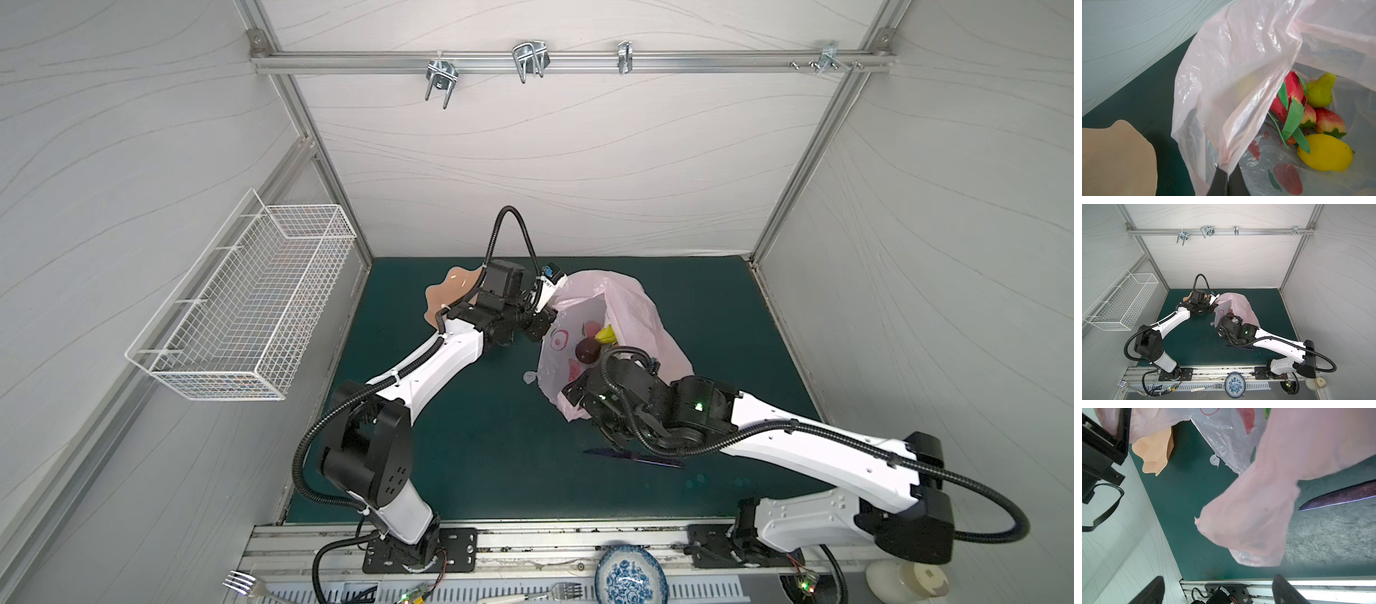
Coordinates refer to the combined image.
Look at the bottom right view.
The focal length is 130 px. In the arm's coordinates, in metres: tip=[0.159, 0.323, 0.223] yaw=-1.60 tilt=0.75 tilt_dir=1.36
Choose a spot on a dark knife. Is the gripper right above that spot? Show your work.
Dark knife: at (1349, 494)
Spot straight below the gripper: (1291, 507)
Offset right in the image ~ 0.072 m
Offset up in the image ~ 0.035 m
Image right, in the arm's axes = (cos(yaw), sin(yaw)) = (cos(-1.60), sin(-1.60)) = (-0.029, -1.000)
Image up, in the arm's axes = (-sin(yaw), cos(yaw)) = (1.000, -0.029)
Move = offset right * image right + offset up * image up = 0.072 * (-0.029, -1.000) + 0.035 * (1.000, -0.029) = (0.033, -0.073) m
New position = tip + move = (0.159, 0.323) + (0.033, -0.073) = (0.192, 0.250) m
Distance to move = sqrt(0.033**2 + (-0.073)**2) = 0.080 m
Lined up (within 0.02 m)? 0.080 >= 0.02, so no
